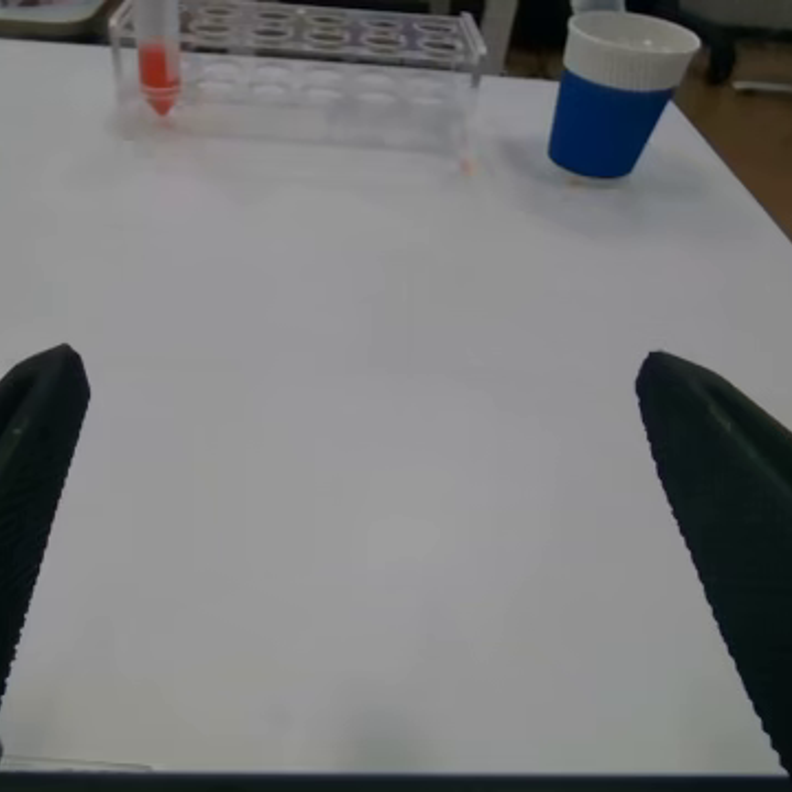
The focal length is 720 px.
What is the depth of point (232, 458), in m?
0.30
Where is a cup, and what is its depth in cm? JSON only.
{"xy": [630, 51], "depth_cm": 41.5}
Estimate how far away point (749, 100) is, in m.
2.65
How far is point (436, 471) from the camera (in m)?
0.30
